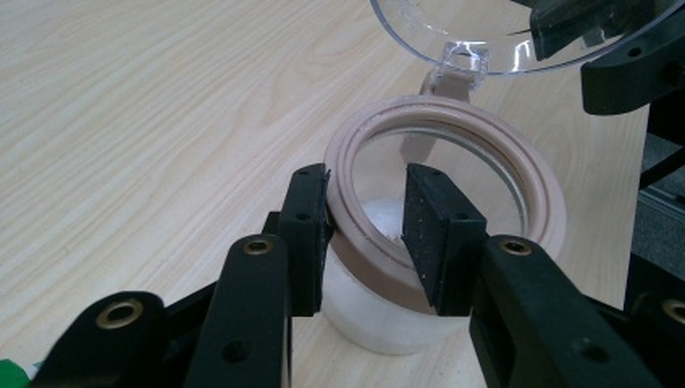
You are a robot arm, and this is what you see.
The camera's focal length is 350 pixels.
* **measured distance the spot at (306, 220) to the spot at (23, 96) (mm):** 274
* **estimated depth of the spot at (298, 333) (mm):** 171
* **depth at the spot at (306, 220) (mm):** 78
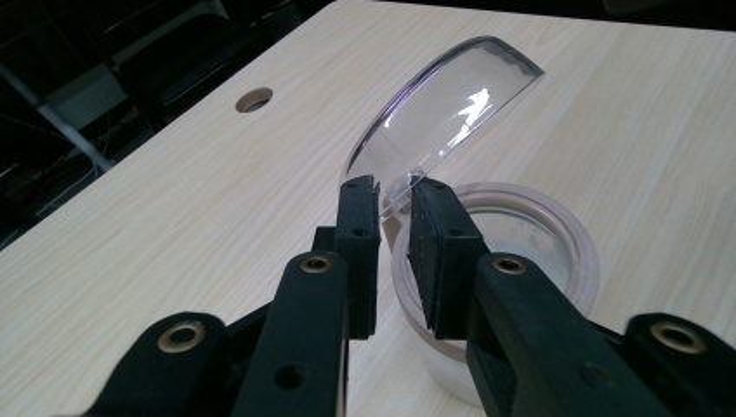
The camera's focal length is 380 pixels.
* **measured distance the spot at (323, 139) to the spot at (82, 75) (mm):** 1516
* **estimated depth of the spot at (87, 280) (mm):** 336
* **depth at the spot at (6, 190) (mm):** 1699
